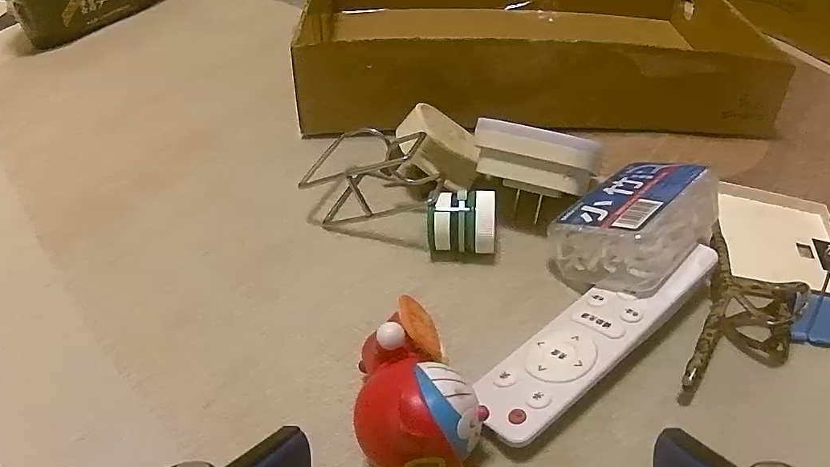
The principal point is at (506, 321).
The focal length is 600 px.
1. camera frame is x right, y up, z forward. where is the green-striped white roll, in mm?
(-11, 34, 280)
